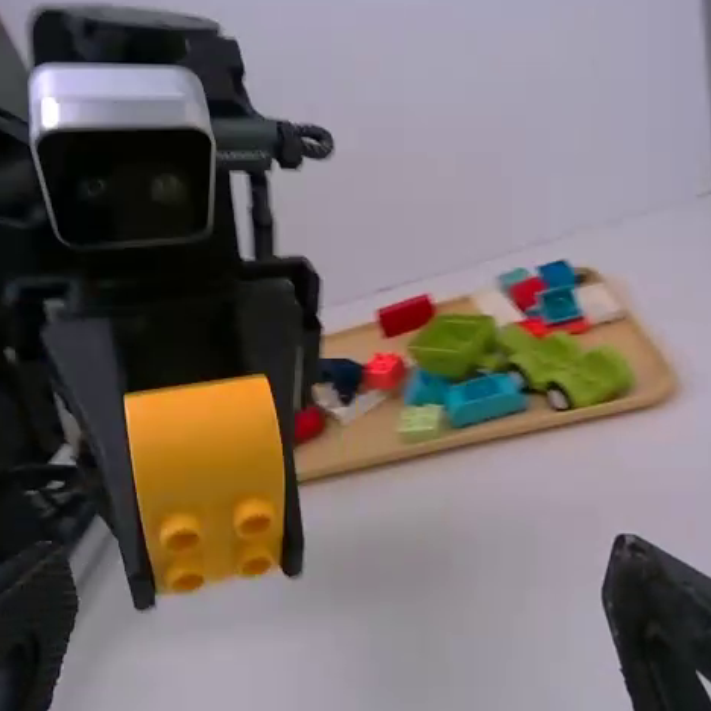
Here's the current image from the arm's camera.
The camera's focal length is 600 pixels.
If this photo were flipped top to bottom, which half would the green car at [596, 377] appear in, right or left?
right
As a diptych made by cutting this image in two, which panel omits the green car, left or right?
left
